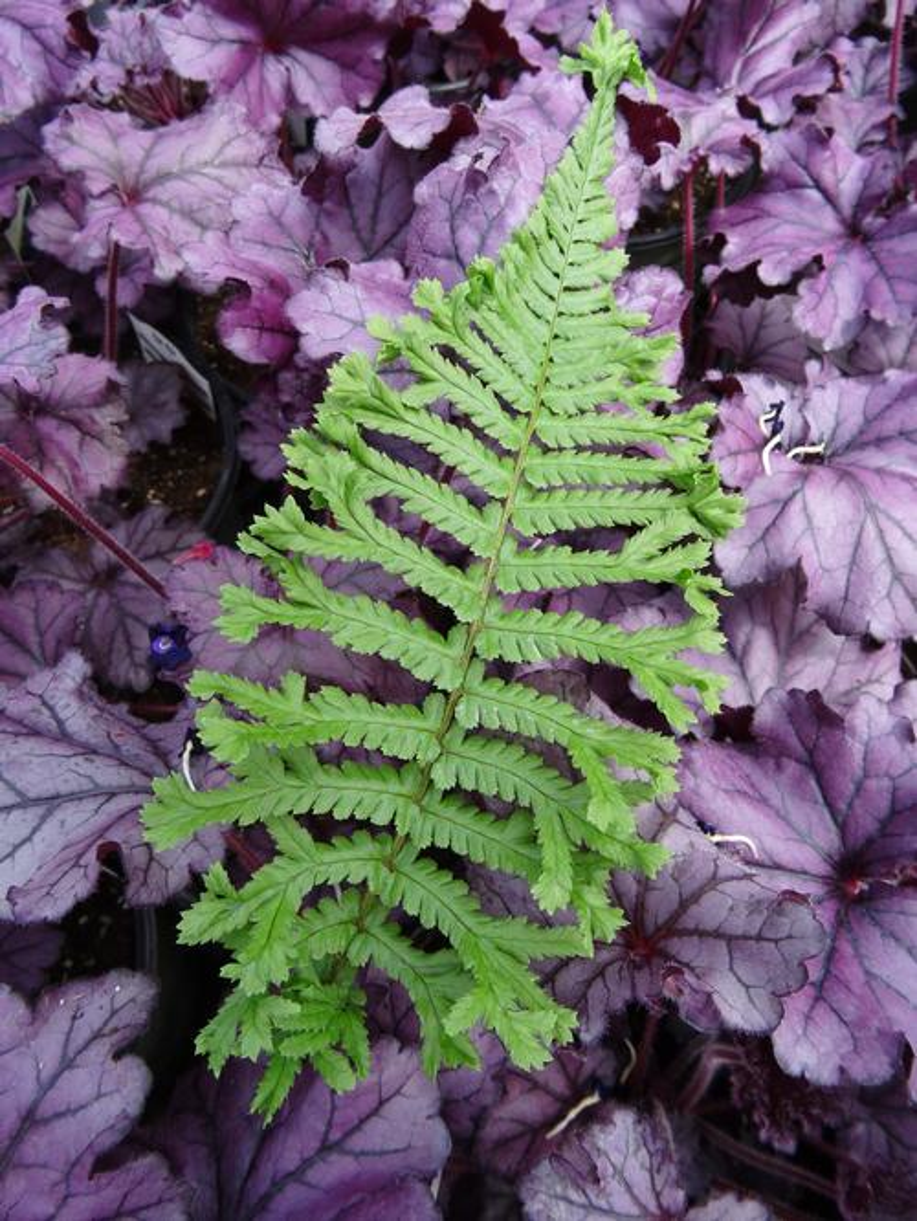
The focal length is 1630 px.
the purple leaf at (696, 941) measured width: 9.2 cm.
measured depth of the fern midrib at (505, 523): 53.2 cm.
est. length of the fern crown at (475, 721): 35.3 cm.
